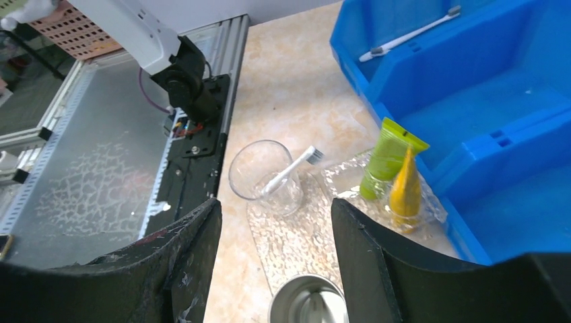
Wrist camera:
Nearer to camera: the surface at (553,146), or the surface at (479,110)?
the surface at (553,146)
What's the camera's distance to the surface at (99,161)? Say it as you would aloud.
sixty-one centimetres
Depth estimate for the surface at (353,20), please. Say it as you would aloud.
forty-five centimetres
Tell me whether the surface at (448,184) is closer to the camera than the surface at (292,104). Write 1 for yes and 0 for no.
1
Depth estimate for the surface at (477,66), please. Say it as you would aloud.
thirty-nine centimetres
